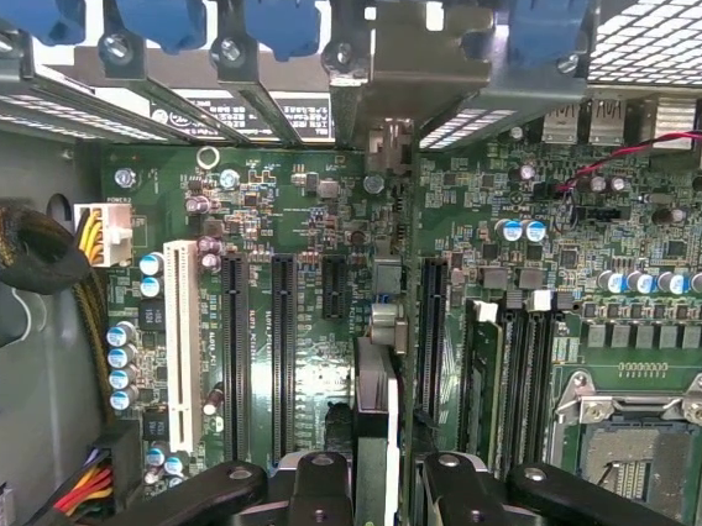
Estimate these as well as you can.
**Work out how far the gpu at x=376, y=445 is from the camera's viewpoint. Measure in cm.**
Roughly 13 cm from the viewpoint.

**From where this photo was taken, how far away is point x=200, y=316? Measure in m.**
Somewhere near 0.20 m.

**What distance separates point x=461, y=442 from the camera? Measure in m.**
I'd say 0.21 m.

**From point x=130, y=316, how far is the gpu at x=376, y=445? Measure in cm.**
approx 12 cm

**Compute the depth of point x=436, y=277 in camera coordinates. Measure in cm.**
The depth is 20 cm.

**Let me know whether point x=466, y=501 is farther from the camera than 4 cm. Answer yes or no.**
Yes

